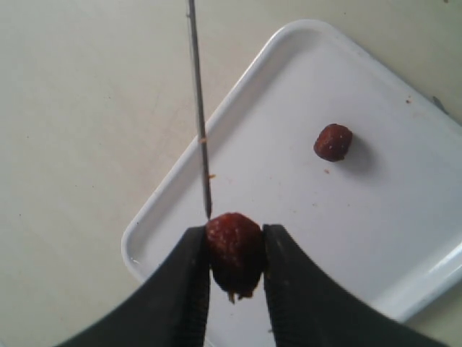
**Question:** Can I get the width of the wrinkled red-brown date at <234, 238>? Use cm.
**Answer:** 1.7 centimeters

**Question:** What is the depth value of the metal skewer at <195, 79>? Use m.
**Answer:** 0.280 meters

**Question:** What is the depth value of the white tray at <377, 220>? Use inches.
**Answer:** 9.7 inches

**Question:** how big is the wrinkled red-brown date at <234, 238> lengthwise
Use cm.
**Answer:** 2.5 centimeters

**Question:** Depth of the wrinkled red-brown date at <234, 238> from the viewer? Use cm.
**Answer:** 10.7 centimeters

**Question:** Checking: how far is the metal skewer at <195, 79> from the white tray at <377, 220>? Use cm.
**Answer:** 17.0 centimeters

